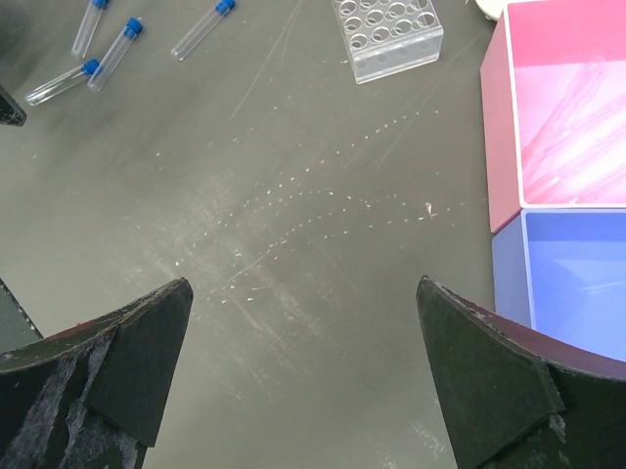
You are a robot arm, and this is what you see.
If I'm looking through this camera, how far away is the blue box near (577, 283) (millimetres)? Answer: Maybe 274 millimetres.
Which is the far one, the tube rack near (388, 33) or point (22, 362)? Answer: My answer is the tube rack near (388, 33).
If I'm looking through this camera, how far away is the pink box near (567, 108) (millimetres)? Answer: Looks like 304 millimetres.
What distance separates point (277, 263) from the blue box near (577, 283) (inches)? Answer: It's about 8.9 inches.
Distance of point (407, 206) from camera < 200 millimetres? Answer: No
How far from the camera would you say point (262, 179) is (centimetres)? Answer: The depth is 34.1 centimetres.
